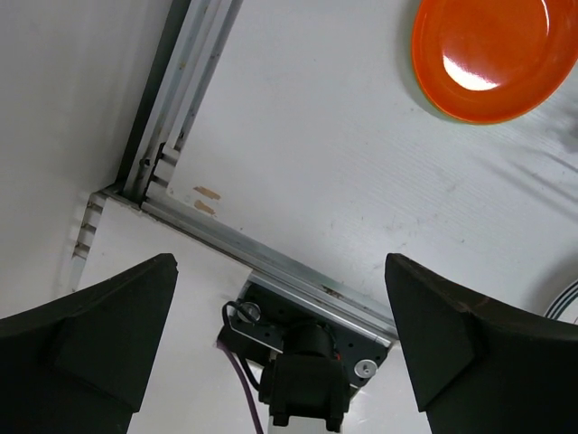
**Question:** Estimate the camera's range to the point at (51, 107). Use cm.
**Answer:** 28.6

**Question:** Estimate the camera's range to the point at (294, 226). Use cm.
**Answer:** 41.4

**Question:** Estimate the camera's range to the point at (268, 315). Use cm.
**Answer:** 45.4

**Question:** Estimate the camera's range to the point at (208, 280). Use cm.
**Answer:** 44.2

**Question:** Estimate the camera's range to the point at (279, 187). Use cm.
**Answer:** 40.1

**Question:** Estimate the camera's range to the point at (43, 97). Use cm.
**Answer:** 27.3

